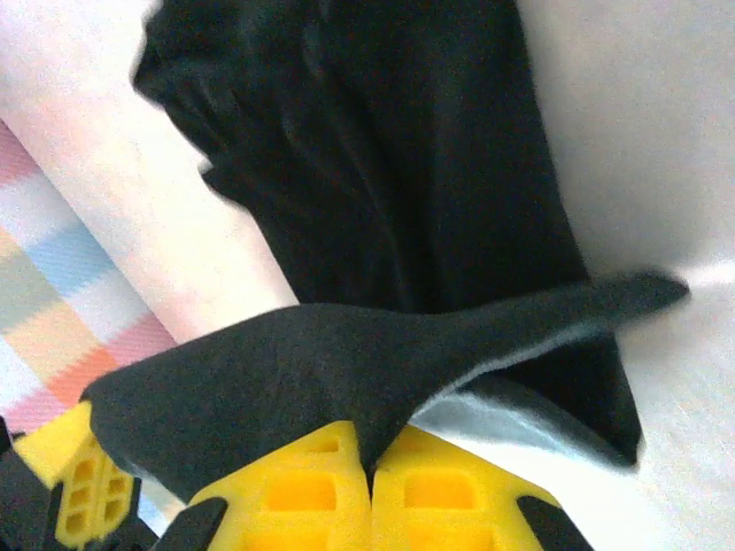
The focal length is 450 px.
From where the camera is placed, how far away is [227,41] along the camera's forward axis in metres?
0.24

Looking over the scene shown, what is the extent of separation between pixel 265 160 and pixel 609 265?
191 millimetres

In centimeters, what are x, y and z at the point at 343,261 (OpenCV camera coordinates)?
(-1.1, -1.0, 27.8)

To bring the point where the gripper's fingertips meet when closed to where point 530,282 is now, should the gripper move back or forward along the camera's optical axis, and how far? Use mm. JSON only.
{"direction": "forward", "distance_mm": 100}

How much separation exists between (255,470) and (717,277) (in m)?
0.17

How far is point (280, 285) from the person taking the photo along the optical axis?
37.0cm

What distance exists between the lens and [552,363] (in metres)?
0.19

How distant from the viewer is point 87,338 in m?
0.67

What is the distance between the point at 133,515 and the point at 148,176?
284 millimetres

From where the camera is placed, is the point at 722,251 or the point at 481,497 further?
the point at 722,251

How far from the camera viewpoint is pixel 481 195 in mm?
183

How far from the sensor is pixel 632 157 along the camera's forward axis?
156 mm

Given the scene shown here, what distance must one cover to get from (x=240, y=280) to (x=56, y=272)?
16.40 inches

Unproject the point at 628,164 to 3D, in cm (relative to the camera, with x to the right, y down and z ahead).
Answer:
(9.4, -4.0, 15.7)

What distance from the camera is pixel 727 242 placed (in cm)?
15.3

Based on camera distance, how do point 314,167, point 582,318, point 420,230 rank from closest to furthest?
point 582,318, point 420,230, point 314,167

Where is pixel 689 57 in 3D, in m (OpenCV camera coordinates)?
(0.096, -0.064, 0.131)

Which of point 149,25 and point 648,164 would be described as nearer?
point 648,164

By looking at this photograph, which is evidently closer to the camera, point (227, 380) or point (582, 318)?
point (582, 318)

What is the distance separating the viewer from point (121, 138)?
396 millimetres

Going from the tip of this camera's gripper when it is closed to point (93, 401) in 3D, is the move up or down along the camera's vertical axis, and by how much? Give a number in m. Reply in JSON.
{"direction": "down", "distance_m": 0.027}

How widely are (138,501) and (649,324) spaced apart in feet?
0.88

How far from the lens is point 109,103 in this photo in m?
0.37

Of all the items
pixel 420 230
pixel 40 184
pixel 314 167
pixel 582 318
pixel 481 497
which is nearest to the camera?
pixel 481 497

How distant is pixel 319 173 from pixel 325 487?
0.666 ft

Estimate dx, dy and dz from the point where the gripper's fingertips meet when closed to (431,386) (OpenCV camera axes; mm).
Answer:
(14, -11, 8)

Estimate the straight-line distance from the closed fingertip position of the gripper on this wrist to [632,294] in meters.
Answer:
0.12
